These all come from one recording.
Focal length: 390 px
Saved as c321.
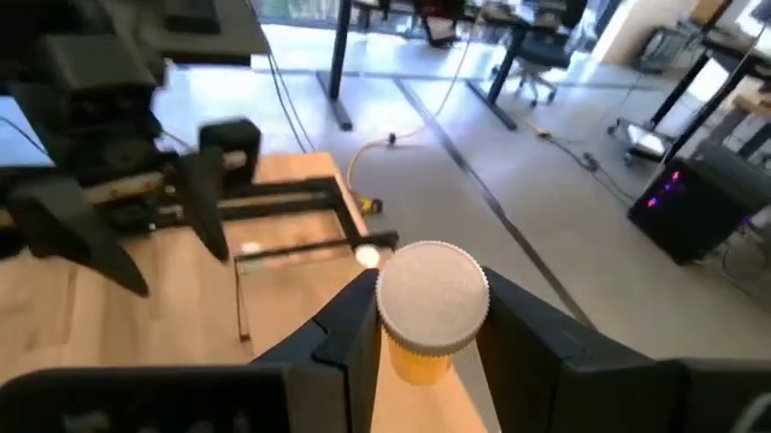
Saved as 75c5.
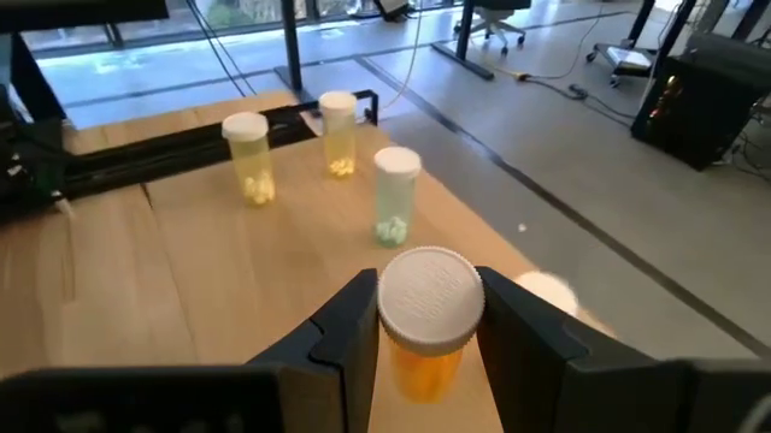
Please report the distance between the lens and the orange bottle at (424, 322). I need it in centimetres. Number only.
8.9
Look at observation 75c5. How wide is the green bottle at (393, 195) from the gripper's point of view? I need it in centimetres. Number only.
2.3
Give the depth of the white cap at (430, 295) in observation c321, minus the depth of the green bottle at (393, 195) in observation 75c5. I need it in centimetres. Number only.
-14.5
